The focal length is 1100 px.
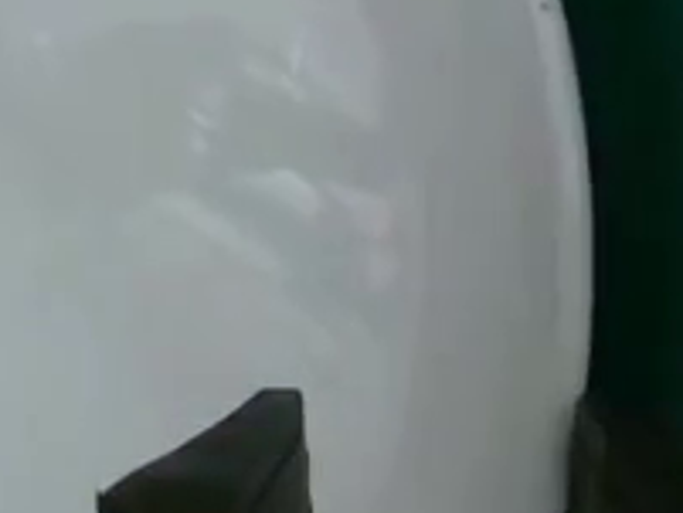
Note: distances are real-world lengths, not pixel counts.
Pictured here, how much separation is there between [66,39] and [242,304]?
0.052 metres

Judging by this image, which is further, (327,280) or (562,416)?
(327,280)

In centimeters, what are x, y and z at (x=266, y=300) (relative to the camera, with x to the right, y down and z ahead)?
(-1.1, 0.6, 15.5)

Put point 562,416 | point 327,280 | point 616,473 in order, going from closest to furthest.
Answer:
point 616,473
point 562,416
point 327,280

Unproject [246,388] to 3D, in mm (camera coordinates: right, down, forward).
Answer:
(-14, 19, 157)

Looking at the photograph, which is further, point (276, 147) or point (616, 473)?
point (276, 147)

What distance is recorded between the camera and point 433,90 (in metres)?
0.137

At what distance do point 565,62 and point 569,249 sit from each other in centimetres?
2.1

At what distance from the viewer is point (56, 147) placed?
0.567 ft

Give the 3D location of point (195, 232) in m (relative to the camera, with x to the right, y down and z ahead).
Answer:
(-0.022, -0.003, 0.161)

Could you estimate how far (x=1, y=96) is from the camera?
0.178 m

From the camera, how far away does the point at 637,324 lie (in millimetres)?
124

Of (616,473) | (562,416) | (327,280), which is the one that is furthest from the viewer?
(327,280)

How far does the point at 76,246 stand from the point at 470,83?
0.236 ft

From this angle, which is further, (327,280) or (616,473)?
(327,280)

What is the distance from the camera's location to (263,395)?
4.19 inches

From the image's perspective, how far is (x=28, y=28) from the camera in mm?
174

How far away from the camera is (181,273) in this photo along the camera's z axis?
163mm

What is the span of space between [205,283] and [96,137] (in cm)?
3.0

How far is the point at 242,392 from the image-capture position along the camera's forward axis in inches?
6.18

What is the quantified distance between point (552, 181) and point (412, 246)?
23mm

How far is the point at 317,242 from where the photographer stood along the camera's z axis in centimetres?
15.0

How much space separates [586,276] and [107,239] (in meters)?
0.078
